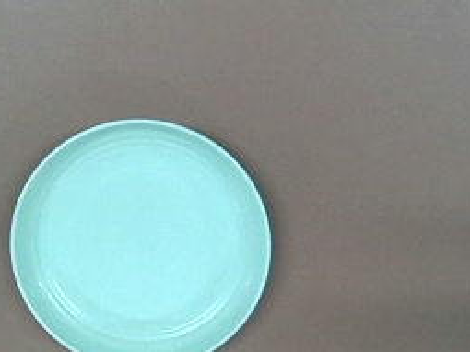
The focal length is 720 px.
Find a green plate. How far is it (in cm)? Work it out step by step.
Position in the image: (139, 227)
Endpoints: (11, 245), (270, 245)
Apparent size = 270 - 11 = 259 px
Actual size ≈ 19.8 cm
Distance from the camera = focal length × actual size / apparent size = 720 × 19.8 / 259 = 55.0 cm
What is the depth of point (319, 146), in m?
0.56
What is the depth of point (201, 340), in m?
0.57
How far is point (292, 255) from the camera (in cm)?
57.4
